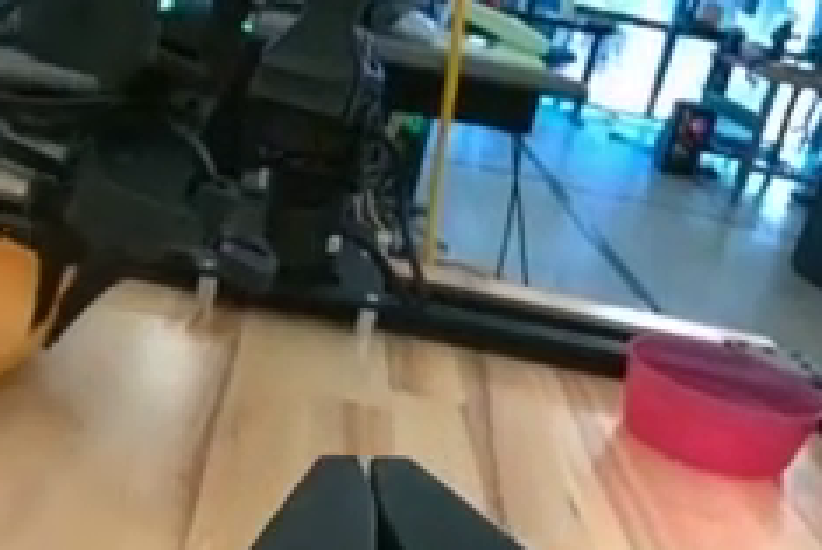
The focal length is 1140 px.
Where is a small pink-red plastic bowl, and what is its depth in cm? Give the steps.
Pixel: (722, 408)
Edge pixels: (625, 389), (813, 427)
Size in the image = √((813 − 625)² + (427 − 389)²) = 192 px
True size ≈ 10.5 cm
Depth = focal length × true size / size in the image = 1140 × 10.5 / 192 = 62.3 cm
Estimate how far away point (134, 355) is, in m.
0.635
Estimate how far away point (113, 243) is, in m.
0.529
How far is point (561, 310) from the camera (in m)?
0.832
